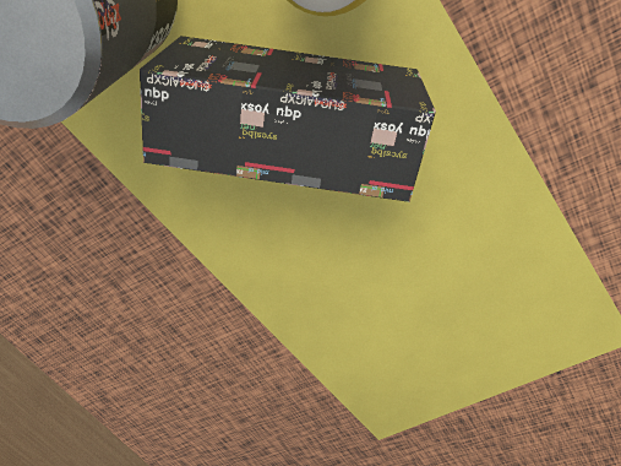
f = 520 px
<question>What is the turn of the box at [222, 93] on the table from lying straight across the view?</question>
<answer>8 degrees.</answer>
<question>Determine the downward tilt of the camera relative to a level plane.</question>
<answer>59 degrees.</answer>
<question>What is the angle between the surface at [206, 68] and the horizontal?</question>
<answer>90 degrees.</answer>
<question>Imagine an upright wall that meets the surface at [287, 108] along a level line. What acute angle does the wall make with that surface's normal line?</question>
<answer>0 degrees.</answer>
